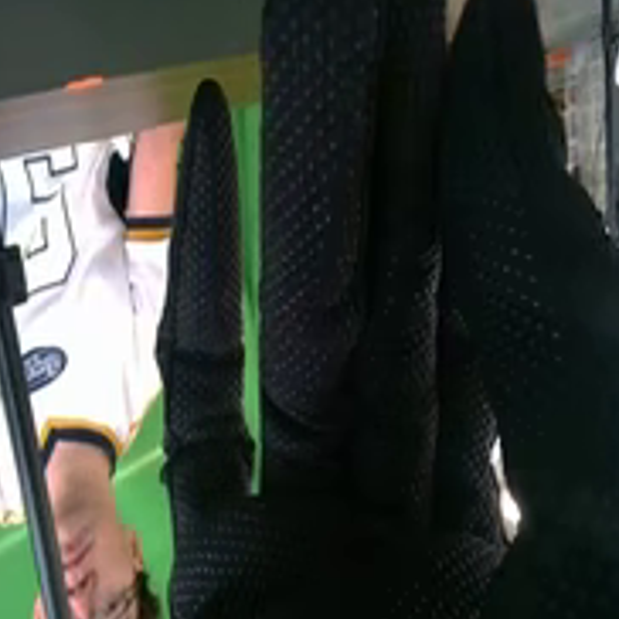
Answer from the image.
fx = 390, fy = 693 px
In camera coordinates, the surface at [35, 314] has a depth of 65.1 cm.
In camera coordinates, the surface at [66, 443] has a depth of 68.8 cm.
From the lens, the surface at [151, 198] is about 68.6 cm away.
In this image, the depth of the surface at [52, 440] is roughly 67.5 cm.
The surface at [110, 498] appears at a camera distance of 73.8 cm.
As the crow flies, the surface at [141, 355] to the surface at [110, 498] is 16.1 cm.
